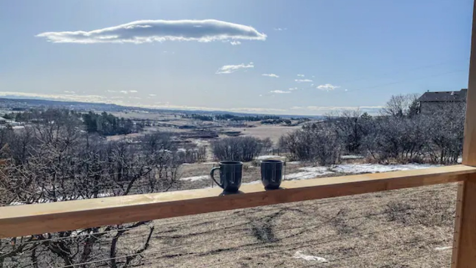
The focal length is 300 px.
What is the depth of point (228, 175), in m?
0.889
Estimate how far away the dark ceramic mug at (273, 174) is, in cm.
93.5
